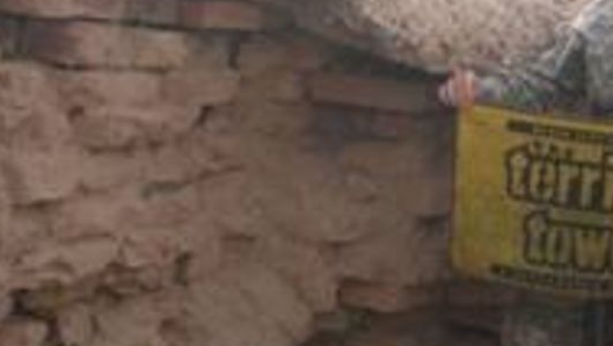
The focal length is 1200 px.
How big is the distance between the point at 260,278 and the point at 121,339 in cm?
54

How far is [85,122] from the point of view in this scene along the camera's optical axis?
2.78 metres

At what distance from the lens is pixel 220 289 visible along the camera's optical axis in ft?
10.9

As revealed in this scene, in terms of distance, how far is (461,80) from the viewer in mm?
3221

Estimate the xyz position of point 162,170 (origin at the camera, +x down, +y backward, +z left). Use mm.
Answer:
(-9, -3055, 360)

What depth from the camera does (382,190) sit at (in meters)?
3.59

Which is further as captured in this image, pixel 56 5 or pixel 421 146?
pixel 421 146

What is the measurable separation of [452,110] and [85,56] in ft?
4.34

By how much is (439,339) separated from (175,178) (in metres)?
1.17

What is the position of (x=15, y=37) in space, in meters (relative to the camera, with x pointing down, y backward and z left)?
(-0.30, -2.64, 0.63)

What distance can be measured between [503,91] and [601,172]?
35cm

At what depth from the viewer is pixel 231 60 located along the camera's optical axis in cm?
325

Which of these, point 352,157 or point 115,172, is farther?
point 352,157

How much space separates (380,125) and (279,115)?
31cm

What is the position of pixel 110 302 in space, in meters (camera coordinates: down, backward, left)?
(0.31, -2.98, 0.47)

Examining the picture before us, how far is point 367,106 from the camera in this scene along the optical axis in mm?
3499

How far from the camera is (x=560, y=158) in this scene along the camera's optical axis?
319 cm

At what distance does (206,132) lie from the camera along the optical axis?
3205mm

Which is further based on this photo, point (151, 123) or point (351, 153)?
point (351, 153)

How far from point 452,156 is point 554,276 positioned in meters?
0.60

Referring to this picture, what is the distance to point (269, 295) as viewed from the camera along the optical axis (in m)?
3.41
